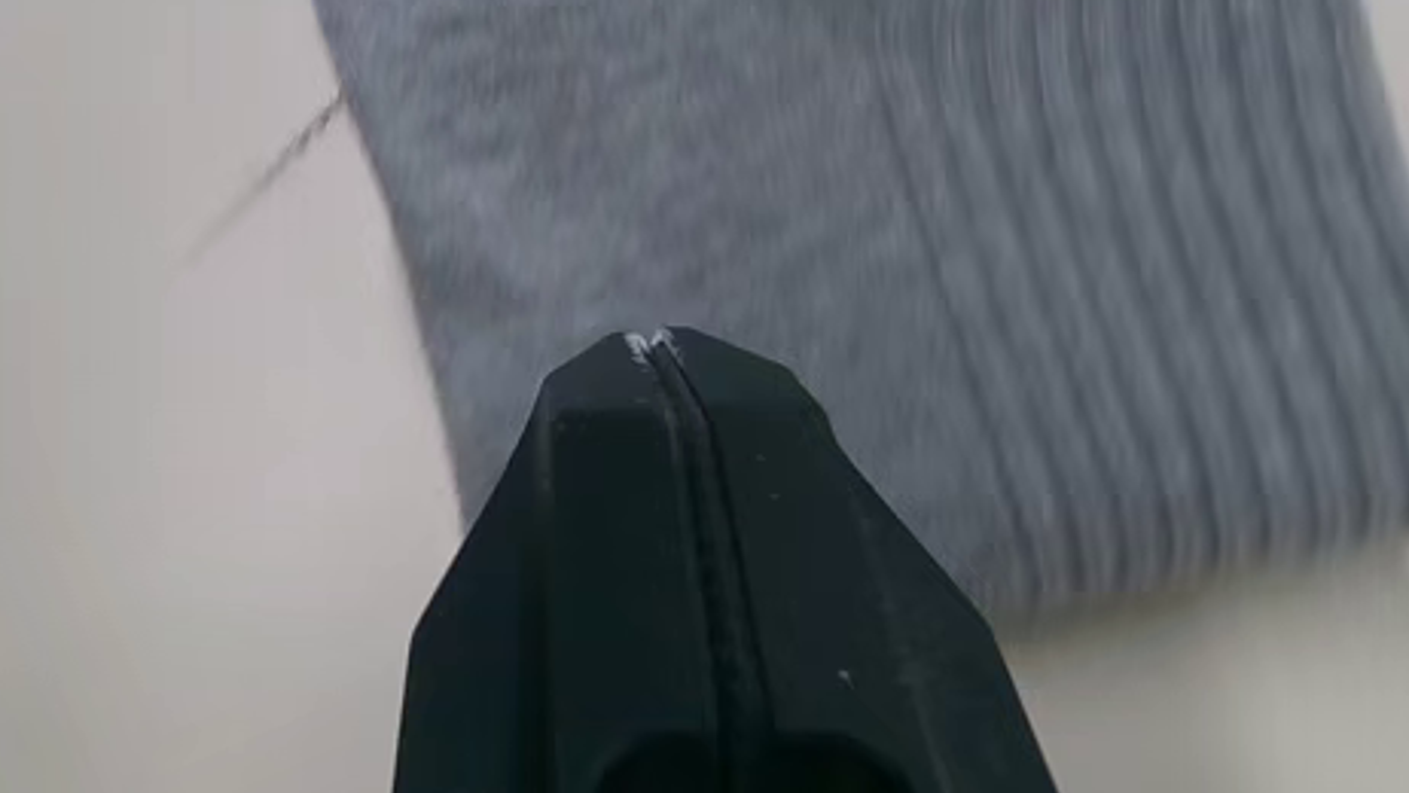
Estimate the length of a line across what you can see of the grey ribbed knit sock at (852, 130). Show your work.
Real span: about 10.6 cm
Edge pixels: (402, 231), (1360, 18)
Span in the image = sqrt((1360 - 402)^2 + (231 - 18)^2) = 981 px
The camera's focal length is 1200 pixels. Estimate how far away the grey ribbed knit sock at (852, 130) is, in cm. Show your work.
Distance from the camera = focal length * real span / span in the image = 1200 * 10.6 / 981 = 13.0 cm
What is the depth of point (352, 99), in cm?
12.5
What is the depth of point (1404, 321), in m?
0.11
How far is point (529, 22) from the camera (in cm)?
12.6
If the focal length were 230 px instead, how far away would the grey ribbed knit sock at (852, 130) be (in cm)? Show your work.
Distance from the camera = focal length * real span / span in the image = 230 * 10.6 / 981 = 2.5 cm
